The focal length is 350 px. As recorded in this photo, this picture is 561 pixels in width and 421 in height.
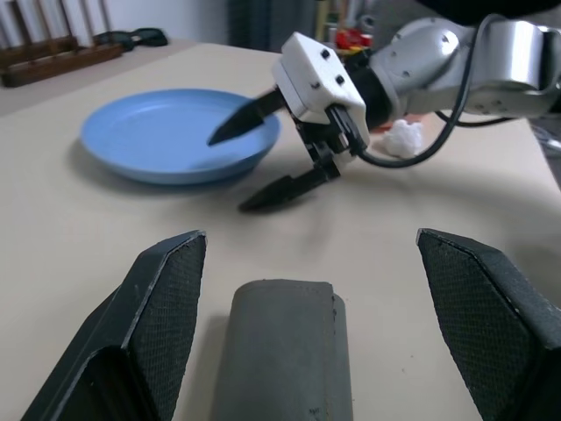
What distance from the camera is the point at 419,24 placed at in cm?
26.5

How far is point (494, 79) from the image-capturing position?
24.1 centimetres

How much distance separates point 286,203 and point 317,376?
0.160 meters

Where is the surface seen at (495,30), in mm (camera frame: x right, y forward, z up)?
(151, 243, 129)

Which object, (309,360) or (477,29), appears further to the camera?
(477,29)

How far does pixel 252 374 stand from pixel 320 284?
59 millimetres

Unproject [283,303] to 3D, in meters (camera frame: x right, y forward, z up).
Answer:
(0.001, 0.173, -0.046)

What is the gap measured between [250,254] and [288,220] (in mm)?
47

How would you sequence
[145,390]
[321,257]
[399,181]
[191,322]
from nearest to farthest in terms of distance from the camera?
1. [145,390]
2. [191,322]
3. [321,257]
4. [399,181]

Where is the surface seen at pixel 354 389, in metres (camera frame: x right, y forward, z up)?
(0.035, 0.168, -0.087)

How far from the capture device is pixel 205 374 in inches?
6.80

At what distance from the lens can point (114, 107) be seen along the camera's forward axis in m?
0.372

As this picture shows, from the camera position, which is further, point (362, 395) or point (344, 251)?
point (344, 251)

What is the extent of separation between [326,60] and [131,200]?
7.27 inches

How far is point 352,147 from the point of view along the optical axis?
0.228 metres

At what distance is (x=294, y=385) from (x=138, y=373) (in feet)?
0.321

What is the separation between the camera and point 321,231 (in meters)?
0.260

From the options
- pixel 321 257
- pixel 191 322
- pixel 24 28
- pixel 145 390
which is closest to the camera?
pixel 145 390

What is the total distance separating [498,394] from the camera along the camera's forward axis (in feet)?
0.216

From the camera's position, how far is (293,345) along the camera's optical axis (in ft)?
0.511

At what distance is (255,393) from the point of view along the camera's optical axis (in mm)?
138

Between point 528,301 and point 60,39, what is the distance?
776 mm

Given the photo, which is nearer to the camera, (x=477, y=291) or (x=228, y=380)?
(x=477, y=291)
